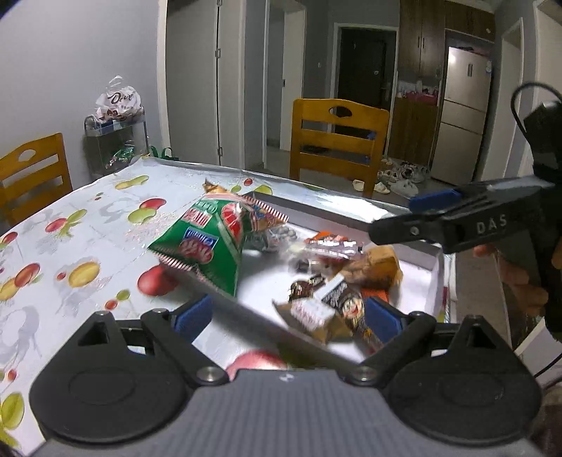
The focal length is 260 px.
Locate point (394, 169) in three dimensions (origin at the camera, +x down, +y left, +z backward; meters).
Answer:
(-0.763, -1.289, -2.817)

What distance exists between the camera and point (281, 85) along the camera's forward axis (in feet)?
10.166

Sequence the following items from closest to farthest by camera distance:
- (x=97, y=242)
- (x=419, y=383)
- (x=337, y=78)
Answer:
(x=419, y=383)
(x=97, y=242)
(x=337, y=78)

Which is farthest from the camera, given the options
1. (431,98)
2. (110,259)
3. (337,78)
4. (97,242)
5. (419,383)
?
(337,78)

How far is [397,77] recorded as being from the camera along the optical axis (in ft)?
9.256

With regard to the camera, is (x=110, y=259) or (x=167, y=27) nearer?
(x=110, y=259)

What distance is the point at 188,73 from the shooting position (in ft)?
7.089

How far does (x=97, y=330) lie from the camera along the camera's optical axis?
0.244 feet

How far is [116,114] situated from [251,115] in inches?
62.76

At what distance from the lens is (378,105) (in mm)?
3379

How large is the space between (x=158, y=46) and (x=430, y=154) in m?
3.166

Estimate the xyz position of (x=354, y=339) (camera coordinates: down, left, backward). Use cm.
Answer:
(9.9, -6.6, -22.7)

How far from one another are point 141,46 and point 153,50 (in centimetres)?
10.2

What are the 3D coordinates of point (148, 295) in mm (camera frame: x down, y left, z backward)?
(71, 158, -265)

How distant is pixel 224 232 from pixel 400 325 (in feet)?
0.620

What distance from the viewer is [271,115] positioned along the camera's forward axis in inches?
119.68

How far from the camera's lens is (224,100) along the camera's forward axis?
7.315 feet

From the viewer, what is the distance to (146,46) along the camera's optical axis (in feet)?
3.850

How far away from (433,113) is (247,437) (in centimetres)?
359.5

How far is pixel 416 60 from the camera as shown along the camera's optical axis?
2.491 meters

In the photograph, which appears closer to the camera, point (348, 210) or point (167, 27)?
point (348, 210)

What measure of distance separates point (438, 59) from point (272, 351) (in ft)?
11.952

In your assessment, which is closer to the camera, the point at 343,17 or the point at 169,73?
the point at 169,73
